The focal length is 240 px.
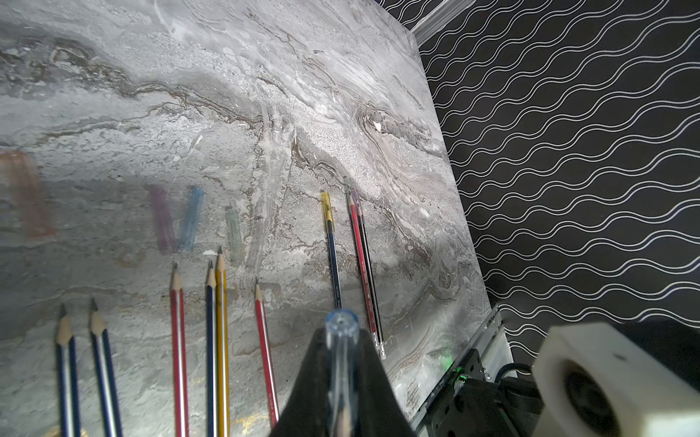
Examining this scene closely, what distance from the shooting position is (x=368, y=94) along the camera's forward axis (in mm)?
427

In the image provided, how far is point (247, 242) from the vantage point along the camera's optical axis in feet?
0.716

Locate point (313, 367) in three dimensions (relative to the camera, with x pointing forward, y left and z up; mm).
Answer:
(73, 9, -45)

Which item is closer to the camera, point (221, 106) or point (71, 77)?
point (71, 77)

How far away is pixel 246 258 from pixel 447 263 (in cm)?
39.0

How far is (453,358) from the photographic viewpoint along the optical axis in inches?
16.03

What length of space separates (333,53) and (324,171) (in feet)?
0.648

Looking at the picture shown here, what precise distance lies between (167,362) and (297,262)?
119 mm

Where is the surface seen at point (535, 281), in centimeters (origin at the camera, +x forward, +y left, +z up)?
(53.9, -42.0, -15.4)

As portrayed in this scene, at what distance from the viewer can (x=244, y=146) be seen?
0.239m

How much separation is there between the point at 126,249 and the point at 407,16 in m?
0.761

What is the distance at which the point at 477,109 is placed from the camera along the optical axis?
24.08 inches

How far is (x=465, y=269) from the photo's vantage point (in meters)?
0.522

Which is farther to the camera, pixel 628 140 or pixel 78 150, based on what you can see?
pixel 628 140

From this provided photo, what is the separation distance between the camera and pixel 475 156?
24.26 inches

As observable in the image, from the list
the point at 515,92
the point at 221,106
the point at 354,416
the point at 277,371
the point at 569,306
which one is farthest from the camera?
the point at 515,92

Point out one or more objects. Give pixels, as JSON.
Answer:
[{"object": "clear protective cover", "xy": [342, 322]}]

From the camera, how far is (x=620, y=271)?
0.447 m
